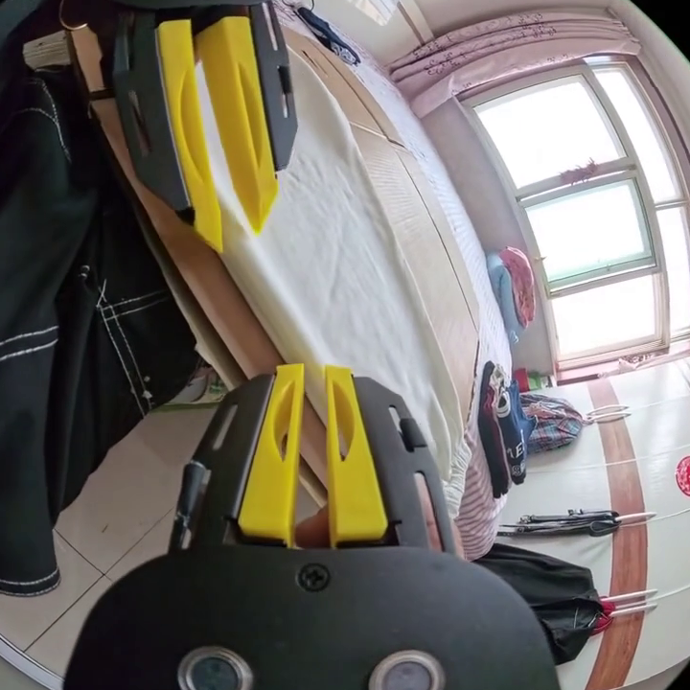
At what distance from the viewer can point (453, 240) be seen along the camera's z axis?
3.910ft

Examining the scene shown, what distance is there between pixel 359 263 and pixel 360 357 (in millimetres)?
156

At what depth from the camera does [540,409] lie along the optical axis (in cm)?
236.9

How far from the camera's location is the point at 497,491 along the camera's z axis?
1.022 meters

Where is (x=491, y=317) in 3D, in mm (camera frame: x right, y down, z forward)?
(1114, -220, 1898)

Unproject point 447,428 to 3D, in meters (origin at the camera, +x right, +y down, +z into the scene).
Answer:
(0.209, 0.164, 0.507)

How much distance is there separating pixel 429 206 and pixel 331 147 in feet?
2.165

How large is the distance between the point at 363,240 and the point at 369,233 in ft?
0.107

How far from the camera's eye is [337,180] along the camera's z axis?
1.401 feet

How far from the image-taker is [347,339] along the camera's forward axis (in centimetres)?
34.2

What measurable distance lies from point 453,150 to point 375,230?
3.040m

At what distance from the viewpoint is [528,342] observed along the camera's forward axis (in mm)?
3154

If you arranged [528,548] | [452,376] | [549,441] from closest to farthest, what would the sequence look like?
[452,376] < [528,548] < [549,441]

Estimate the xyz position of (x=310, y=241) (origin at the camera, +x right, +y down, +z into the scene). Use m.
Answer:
(-0.042, -0.135, 0.333)

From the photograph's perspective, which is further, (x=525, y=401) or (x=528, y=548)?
(x=525, y=401)

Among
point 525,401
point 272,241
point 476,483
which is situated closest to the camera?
point 272,241

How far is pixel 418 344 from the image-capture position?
0.507 metres

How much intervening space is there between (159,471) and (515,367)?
402.8cm

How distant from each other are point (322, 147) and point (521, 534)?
2.744m

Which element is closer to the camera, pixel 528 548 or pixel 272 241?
pixel 272 241

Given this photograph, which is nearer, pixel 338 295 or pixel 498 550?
pixel 338 295

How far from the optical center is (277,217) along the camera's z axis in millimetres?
296

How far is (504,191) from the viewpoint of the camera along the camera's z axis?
249.4 cm
